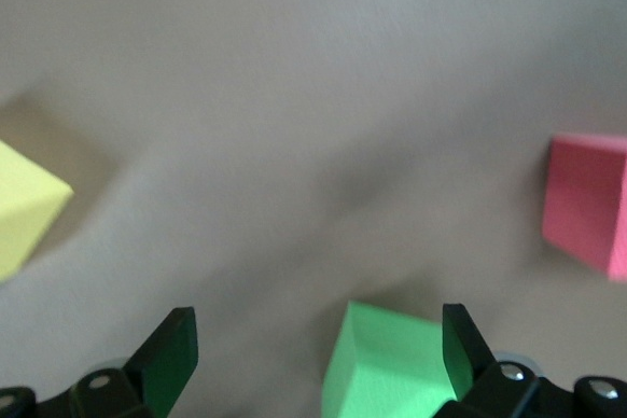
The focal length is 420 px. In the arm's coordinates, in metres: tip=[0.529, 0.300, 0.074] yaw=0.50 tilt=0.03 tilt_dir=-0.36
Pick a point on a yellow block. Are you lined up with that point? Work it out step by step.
Yellow block: pixel (35, 196)
Going straight down, the gripper lands at: (324, 245)
Gap right in the picture ≈ -0.138 m
Gap up in the picture ≈ 0.040 m
Picture right, in the arm's axes = (cos(yaw), sin(yaw)) = (cos(0.50), sin(0.50)) = (0.878, 0.479)
Picture up, in the arm's axes = (-sin(yaw), cos(yaw)) = (-0.479, 0.878)
Move = gap right × picture right + gap up × picture up = -0.138 × (0.878, 0.479) + 0.040 × (-0.479, 0.878) = (-0.140, -0.031) m
Goal = tip + move = (0.529, 0.300) + (-0.140, -0.031) = (0.389, 0.269) m
Distance to move = √((-0.140)² + (-0.031)²) = 0.143 m
Lined up (within 0.02 m)? 0.143 ≥ 0.02, so no
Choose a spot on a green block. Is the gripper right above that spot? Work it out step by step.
Green block: pixel (386, 370)
Going straight down, the gripper lands at: (324, 245)
Gap right in the picture ≈ 0.029 m
Gap up in the picture ≈ -0.042 m
Picture right, in the arm's axes = (cos(yaw), sin(yaw)) = (cos(0.50), sin(0.50)) = (0.878, 0.479)
Picture up, in the arm's axes = (-sin(yaw), cos(yaw)) = (-0.479, 0.878)
Move = gap right × picture right + gap up × picture up = 0.029 × (0.878, 0.479) + (-0.042) × (-0.479, 0.878) = (0.046, -0.023) m
Goal = tip + move = (0.529, 0.300) + (0.046, -0.023) = (0.575, 0.277) m
Distance to move = √(0.046² + (-0.023)²) = 0.051 m
Lined up (within 0.02 m)? 0.051 ≥ 0.02, so no
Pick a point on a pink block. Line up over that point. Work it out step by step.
Pink block: pixel (616, 212)
Going straight down, the gripper lands at: (324, 245)
Gap right in the picture ≈ 0.132 m
Gap up in the picture ≈ 0.031 m
Picture right, in the arm's axes = (cos(yaw), sin(yaw)) = (cos(0.50), sin(0.50)) = (0.878, 0.479)
Picture up, in the arm's axes = (-sin(yaw), cos(yaw)) = (-0.479, 0.878)
Move = gap right × picture right + gap up × picture up = 0.132 × (0.878, 0.479) + 0.031 × (-0.479, 0.878) = (0.101, 0.090) m
Goal = tip + move = (0.529, 0.300) + (0.101, 0.090) = (0.630, 0.390) m
Distance to move = √(0.101² + 0.090²) = 0.135 m
Lined up to begin with (within 0.02 m)? 0.135 ≥ 0.02, so no
